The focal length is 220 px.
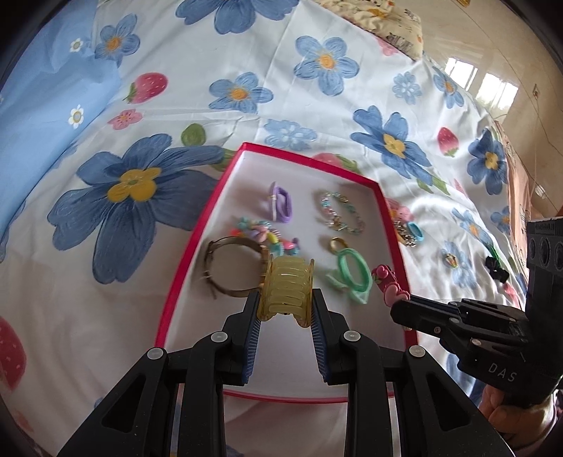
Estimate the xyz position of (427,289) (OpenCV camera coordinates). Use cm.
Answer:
(18.6, 6.5, 23.6)

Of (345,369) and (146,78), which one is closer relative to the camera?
(345,369)

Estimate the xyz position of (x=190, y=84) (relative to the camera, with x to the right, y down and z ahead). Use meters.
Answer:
(-0.218, -0.361, 0.370)

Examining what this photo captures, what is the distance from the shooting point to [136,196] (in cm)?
22.1

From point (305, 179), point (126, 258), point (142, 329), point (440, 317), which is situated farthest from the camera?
point (305, 179)

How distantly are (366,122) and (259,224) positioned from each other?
0.484 metres

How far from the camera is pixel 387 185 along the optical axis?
381mm

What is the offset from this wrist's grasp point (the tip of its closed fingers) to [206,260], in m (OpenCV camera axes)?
(-0.067, -0.018, 0.047)

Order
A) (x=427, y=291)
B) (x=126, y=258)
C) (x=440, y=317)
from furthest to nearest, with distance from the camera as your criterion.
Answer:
(x=427, y=291) > (x=126, y=258) > (x=440, y=317)

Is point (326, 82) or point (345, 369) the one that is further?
point (326, 82)

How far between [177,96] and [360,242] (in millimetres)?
485

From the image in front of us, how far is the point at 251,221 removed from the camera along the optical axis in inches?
8.67

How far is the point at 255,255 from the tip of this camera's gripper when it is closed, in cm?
8.2

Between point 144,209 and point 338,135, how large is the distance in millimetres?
428

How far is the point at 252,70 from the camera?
0.384 meters

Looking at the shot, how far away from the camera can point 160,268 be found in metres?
0.177

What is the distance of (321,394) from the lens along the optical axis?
14.0 centimetres

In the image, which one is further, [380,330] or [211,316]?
[380,330]

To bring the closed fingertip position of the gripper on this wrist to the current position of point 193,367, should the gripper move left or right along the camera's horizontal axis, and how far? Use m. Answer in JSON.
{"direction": "left", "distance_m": 0.031}

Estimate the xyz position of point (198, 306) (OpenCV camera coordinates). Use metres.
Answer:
(-0.070, 0.053, 0.160)

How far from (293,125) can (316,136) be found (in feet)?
0.185

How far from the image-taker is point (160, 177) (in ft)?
0.803

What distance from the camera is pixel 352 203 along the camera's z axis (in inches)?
11.48

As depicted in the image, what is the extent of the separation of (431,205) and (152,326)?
516 mm

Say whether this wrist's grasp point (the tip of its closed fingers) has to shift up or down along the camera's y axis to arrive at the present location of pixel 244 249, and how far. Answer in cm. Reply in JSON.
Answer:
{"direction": "up", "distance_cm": 2.6}

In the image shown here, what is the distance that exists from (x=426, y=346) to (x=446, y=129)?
2.376ft

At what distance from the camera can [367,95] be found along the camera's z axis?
1.501 feet
